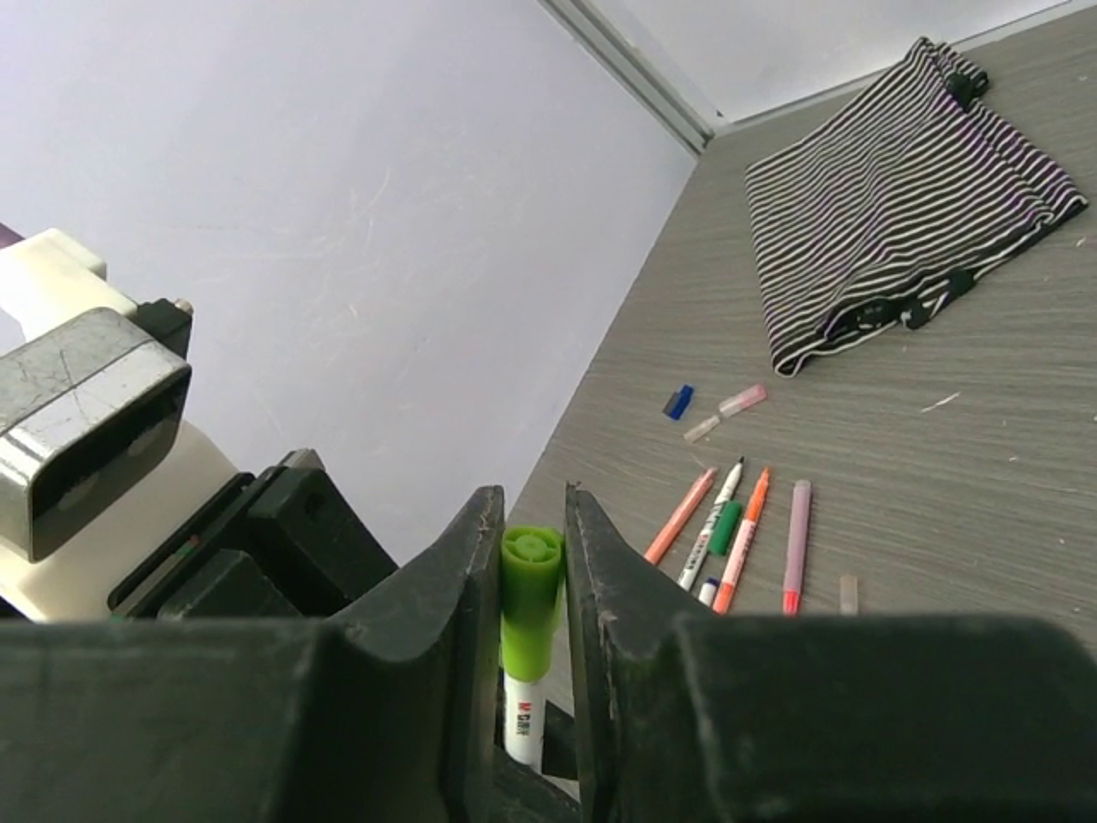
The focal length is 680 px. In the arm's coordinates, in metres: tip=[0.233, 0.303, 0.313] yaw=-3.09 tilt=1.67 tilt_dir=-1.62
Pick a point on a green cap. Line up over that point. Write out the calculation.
Green cap: at (532, 570)
Where the gripper would land: (1064, 819)
Gap right in the picture ≈ 0.007 m, ignoring height (the point only appears left of the landing spot because of the viewpoint)
Gap up in the picture ≈ -0.023 m, ignoring height (the point only appears above the landing spot because of the viewpoint)
Picture right, in the arm's axes = (cos(yaw), sin(yaw)) = (cos(-3.09), sin(-3.09)) = (-0.999, -0.052)
Picture up, in the arm's axes = (-sin(yaw), cos(yaw)) = (0.052, -0.999)
Move = gap right × picture right + gap up × picture up = 0.007 × (-0.999, -0.052) + (-0.023) × (0.052, -0.999) = (-0.008, 0.023) m
Target = tip + move = (0.233, 0.303) + (-0.008, 0.023) = (0.225, 0.326) m
Distance to move = √((-0.008)² + 0.023²) = 0.024 m
Lined up already (within 0.02 m)? 0.024 ≥ 0.02, so no
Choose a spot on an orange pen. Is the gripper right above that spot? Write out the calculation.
Orange pen: at (737, 558)
Where the gripper would land: (1064, 819)
Gap right in the picture ≈ -0.111 m
Gap up in the picture ≈ 0.190 m
Picture right, in the arm's axes = (cos(yaw), sin(yaw)) = (cos(-3.09), sin(-3.09)) = (-0.999, -0.052)
Picture up, in the arm's axes = (-sin(yaw), cos(yaw)) = (0.052, -0.999)
Move = gap right × picture right + gap up × picture up = -0.111 × (-0.999, -0.052) + 0.190 × (0.052, -0.999) = (0.121, -0.184) m
Target = tip + move = (0.233, 0.303) + (0.121, -0.184) = (0.354, 0.119) m
Distance to move = √(0.121² + (-0.184)²) = 0.220 m
Lined up (within 0.02 m)? 0.220 ≥ 0.02, so no
